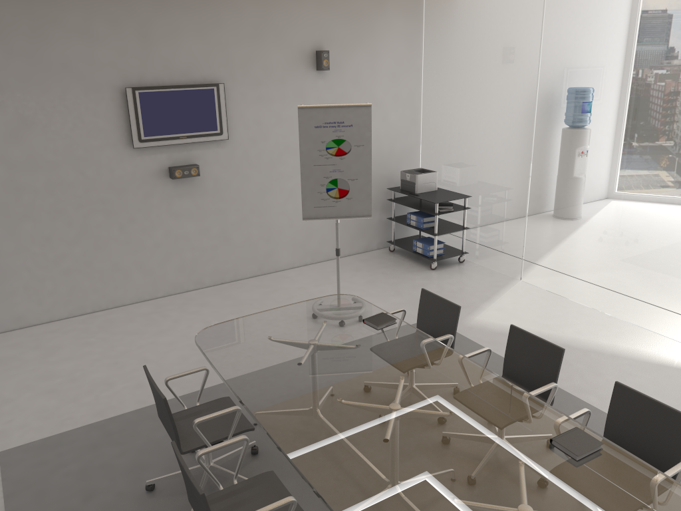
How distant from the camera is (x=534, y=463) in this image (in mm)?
2706

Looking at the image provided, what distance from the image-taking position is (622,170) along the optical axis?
5.47m

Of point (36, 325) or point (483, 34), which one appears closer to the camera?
point (36, 325)

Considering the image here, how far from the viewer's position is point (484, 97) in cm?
675

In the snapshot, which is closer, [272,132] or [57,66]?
[57,66]

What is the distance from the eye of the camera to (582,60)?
5.60m

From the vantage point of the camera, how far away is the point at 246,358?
3691 millimetres

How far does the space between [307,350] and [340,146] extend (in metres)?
2.28

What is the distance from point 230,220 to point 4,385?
2825 mm

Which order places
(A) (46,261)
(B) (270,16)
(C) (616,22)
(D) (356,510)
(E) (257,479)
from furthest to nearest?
(B) (270,16) → (A) (46,261) → (C) (616,22) → (E) (257,479) → (D) (356,510)

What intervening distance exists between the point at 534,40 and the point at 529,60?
0.19 metres

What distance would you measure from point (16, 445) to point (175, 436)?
1605mm

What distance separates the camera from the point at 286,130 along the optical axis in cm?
681

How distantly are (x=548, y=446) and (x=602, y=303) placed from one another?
3532mm

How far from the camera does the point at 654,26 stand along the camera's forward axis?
4975 mm

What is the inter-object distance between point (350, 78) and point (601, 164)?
9.96 feet

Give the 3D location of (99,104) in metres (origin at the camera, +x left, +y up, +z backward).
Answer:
(2.33, 1.46, -5.69)

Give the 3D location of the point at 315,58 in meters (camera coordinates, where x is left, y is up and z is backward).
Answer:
(0.29, 2.26, -6.75)

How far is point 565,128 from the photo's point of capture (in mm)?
5902

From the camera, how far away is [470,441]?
113 inches

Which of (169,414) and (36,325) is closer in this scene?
(169,414)

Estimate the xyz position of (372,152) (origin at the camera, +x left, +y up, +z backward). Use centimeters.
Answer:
(-41, 132, -752)

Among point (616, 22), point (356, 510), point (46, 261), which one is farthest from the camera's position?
point (46, 261)
